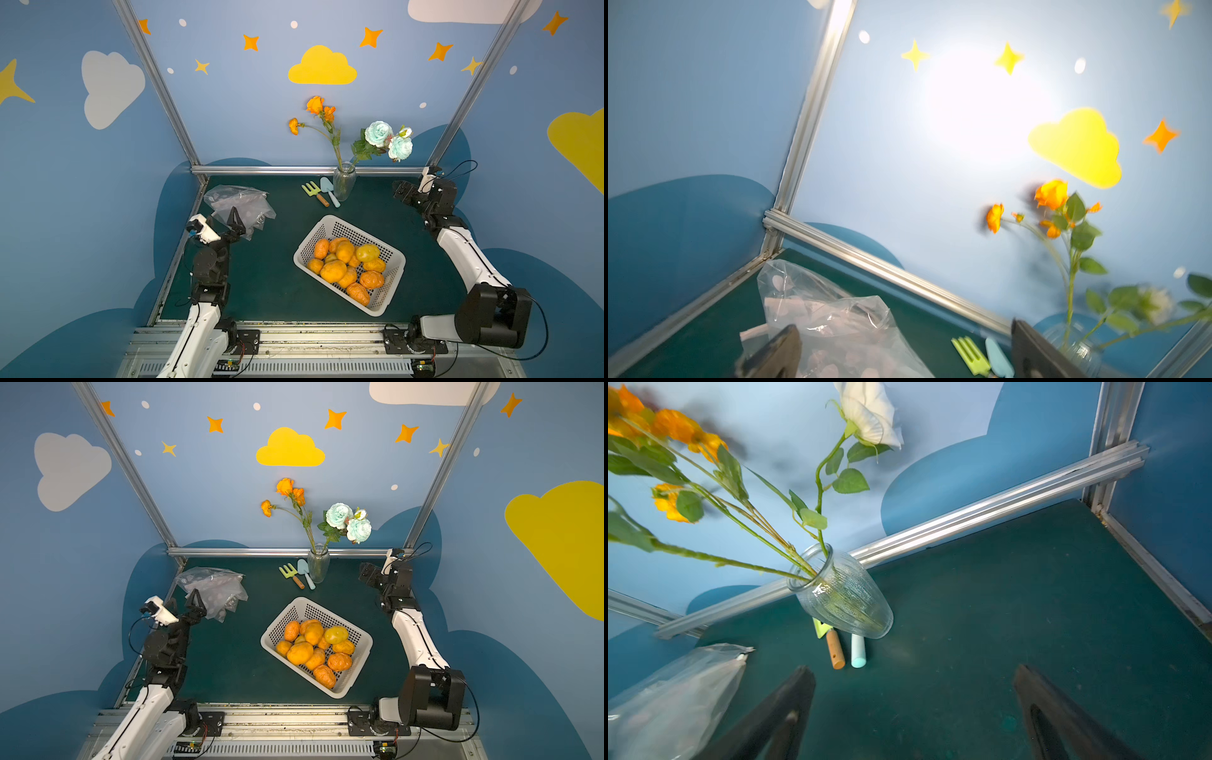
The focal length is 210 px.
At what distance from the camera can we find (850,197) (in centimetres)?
53.0

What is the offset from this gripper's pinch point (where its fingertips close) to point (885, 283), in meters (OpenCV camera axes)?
(-0.054, 0.146, 0.457)

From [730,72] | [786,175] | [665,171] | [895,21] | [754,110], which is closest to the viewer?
[665,171]

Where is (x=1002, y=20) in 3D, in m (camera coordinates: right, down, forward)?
(0.194, -0.341, 0.423)

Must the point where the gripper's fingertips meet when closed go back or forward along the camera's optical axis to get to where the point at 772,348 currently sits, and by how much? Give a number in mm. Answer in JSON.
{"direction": "back", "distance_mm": 20}

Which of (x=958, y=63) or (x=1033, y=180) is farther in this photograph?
(x=1033, y=180)

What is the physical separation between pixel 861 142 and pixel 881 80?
132mm

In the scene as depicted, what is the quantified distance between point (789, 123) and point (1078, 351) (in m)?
0.728

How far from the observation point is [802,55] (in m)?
0.411

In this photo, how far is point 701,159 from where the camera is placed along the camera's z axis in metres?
0.300

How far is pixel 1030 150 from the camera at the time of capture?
0.485 meters

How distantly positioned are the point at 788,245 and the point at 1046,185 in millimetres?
622

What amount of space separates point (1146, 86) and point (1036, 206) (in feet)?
1.008

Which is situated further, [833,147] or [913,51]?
[833,147]

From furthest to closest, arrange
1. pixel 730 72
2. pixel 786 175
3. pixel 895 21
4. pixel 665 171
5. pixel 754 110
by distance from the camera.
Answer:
pixel 786 175
pixel 895 21
pixel 754 110
pixel 730 72
pixel 665 171

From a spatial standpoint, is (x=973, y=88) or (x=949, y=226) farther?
(x=949, y=226)

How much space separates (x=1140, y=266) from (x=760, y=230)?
0.955 m

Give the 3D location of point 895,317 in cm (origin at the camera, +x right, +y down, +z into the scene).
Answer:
(-2.2, 24.5, 47.7)

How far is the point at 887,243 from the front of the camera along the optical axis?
558 mm

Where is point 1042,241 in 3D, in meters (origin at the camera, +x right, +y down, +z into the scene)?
(0.354, 0.094, 0.546)

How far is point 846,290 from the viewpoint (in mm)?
478

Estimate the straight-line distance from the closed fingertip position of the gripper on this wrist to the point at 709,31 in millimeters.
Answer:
363

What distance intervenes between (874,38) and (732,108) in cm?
29.8

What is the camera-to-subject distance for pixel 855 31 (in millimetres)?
440

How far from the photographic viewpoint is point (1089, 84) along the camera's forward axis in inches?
17.49

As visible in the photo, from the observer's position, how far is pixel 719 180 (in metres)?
0.345

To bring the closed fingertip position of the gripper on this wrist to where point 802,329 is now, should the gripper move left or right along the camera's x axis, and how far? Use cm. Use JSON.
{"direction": "left", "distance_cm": 14.2}
